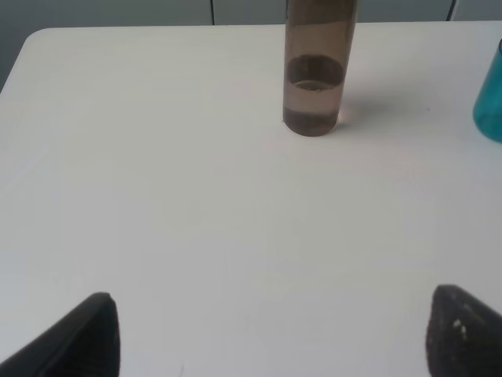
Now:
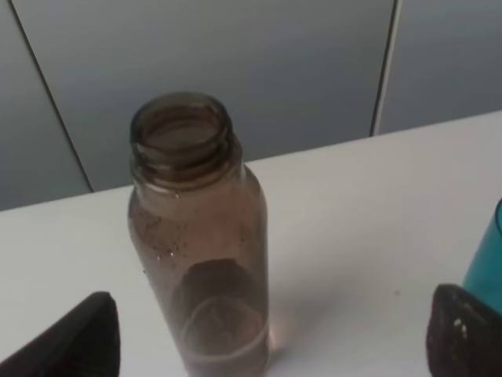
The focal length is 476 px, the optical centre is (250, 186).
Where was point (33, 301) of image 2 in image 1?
[191, 71]
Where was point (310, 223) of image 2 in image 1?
[379, 64]
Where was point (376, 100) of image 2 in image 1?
[450, 12]
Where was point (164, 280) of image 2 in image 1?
[302, 15]
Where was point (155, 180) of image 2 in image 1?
out of view
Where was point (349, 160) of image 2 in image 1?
[417, 34]
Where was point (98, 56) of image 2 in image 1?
out of view
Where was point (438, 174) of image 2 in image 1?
[481, 53]
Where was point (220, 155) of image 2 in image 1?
out of view
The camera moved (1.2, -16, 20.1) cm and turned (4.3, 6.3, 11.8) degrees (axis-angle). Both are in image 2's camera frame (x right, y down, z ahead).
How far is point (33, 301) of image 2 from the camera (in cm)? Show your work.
Match in image 1: (191, 71)
Lens distortion: small
Corrected for the turn = (191, 71) rotated by (-4.3, -6.3, -11.8) degrees = (119, 126)
Parallax in y = 126 - 301 = -175 px
Pixels from centre = 126 - 186 = -60 px
Depth = (focal length * move down - pixels from centre * move ahead) / parallax = (476 * (-16) - (-60) * 20.1) / (-175) = (-7616 - (-1206)) / (-175) = -6410 / (-175) = 36.6 cm
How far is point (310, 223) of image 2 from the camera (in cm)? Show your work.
Match in image 1: (379, 64)
Lens distortion: small
Corrected for the turn = (379, 64) rotated by (-4.3, -6.3, -11.8) degrees = (300, 86)
Parallax in y = 86 - 223 = -137 px
Pixels from centre = 86 - 186 = -100 px
Depth = (focal length * move down - pixels from centre * move ahead) / parallax = (476 * (-16) - (-100) * 20.1) / (-137) = (-7616 - (-2010)) / (-137) = -5606 / (-137) = 40.9 cm
